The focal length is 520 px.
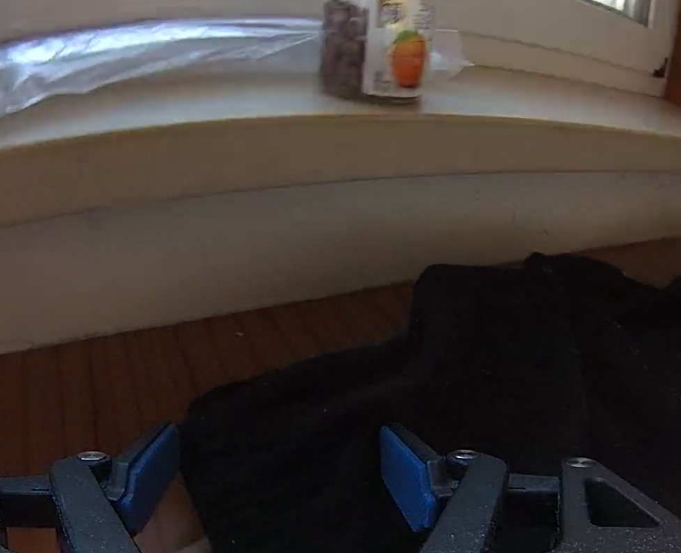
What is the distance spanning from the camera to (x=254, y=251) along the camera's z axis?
24.5 cm

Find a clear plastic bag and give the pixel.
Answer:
(101,62)

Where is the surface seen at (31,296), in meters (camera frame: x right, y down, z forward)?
(-0.136, 0.008, 0.202)

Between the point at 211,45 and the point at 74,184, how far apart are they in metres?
0.090

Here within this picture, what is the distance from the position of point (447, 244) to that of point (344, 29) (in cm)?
14.6

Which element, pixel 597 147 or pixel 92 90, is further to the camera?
pixel 597 147

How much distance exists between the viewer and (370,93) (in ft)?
0.661

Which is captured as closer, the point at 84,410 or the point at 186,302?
the point at 84,410

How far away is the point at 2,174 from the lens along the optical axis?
139 mm

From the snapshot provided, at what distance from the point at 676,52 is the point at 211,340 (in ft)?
1.754

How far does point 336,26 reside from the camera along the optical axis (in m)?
0.197

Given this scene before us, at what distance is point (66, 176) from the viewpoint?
15.0 centimetres

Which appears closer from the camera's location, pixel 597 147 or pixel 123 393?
pixel 123 393

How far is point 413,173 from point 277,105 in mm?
62

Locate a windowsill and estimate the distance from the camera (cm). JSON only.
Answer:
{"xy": [268, 142], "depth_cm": 17.7}

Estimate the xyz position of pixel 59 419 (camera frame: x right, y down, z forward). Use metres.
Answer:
(-0.115, 0.059, 0.187)

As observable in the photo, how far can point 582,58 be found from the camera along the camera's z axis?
1.274ft

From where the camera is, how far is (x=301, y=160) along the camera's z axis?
186 mm

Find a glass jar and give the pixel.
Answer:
[377,6]

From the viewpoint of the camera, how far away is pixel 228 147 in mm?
171
